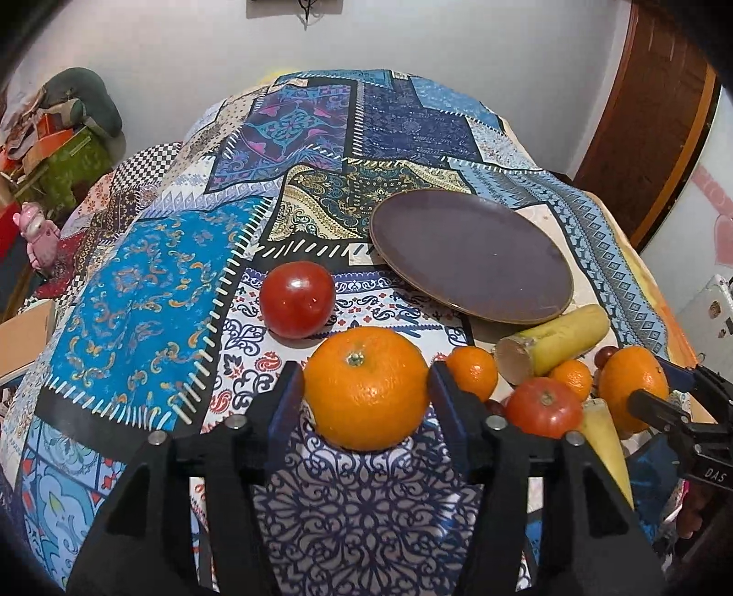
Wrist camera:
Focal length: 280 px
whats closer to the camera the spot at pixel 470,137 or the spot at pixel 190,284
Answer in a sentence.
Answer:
It looks like the spot at pixel 190,284 is nearer.
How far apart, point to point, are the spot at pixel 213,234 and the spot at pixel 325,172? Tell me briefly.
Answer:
Around 14.8 centimeters, point to point.
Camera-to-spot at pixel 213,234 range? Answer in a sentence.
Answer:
It's about 24.2 centimeters away.
